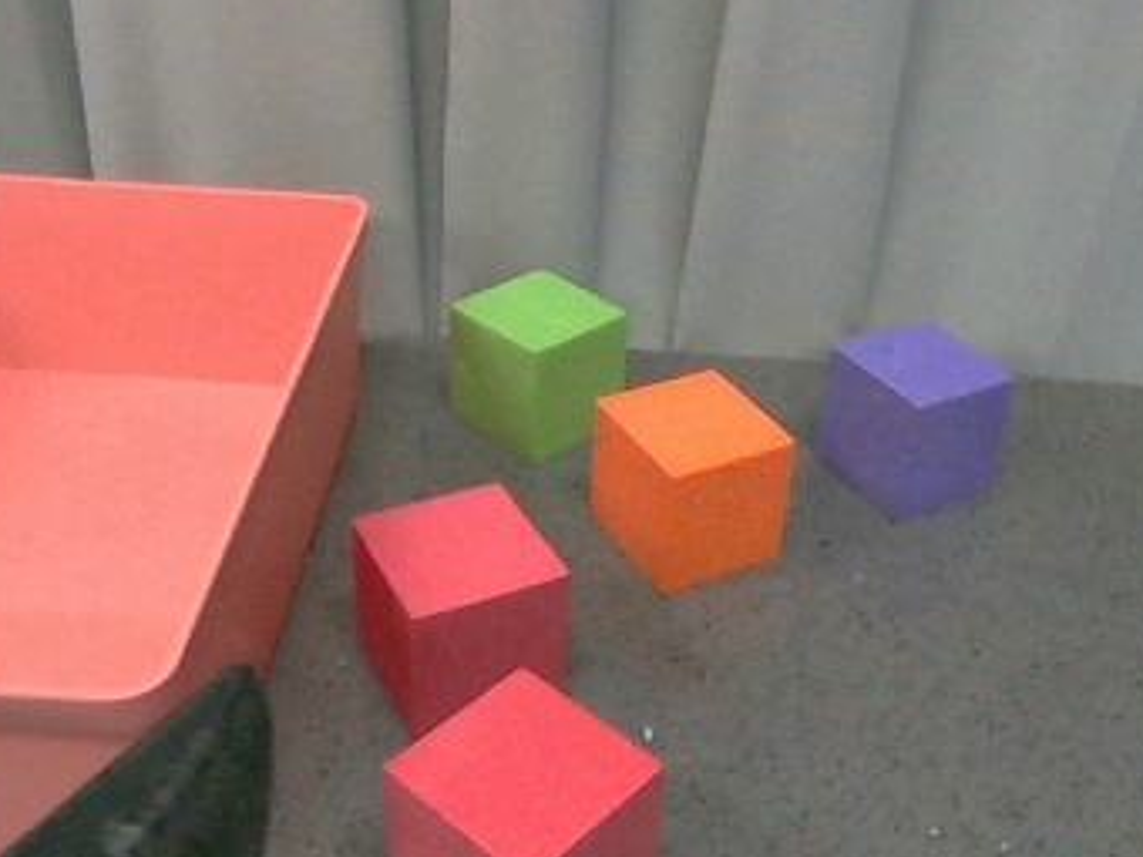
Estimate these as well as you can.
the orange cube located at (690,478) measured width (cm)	9.1
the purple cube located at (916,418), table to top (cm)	6.5
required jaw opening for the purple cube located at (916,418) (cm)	8.0
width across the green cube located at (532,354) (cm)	8.1
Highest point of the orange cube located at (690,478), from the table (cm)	6.4
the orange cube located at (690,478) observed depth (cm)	52.0
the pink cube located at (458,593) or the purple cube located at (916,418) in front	pink cube
